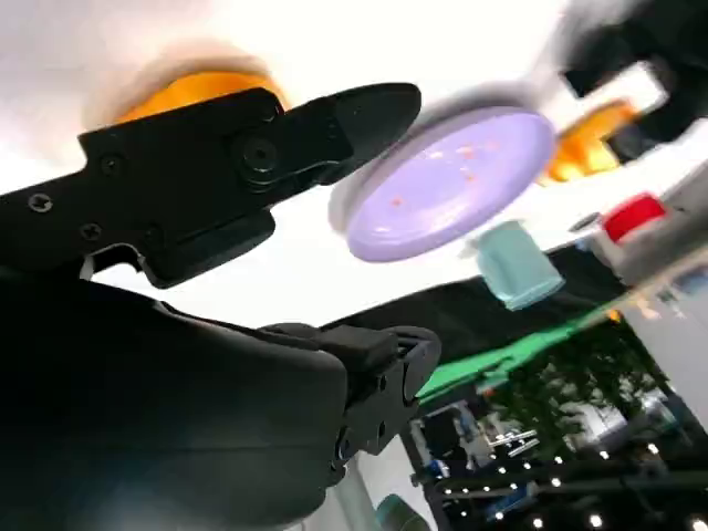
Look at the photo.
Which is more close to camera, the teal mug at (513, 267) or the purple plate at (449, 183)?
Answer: The purple plate.
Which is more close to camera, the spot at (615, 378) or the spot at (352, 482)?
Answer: The spot at (352, 482).
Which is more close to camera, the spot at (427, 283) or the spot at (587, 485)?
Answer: The spot at (427, 283).
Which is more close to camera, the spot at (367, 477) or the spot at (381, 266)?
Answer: The spot at (381, 266).
